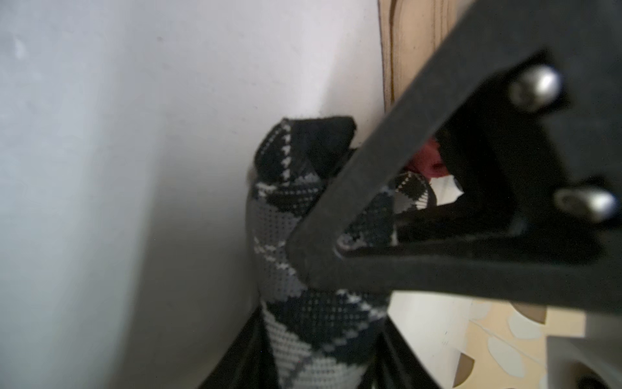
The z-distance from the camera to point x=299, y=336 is 64 mm.
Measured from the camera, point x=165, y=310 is 70 mm away.
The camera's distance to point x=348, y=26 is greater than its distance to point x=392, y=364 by 36 mm.
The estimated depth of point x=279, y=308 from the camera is 66 mm.
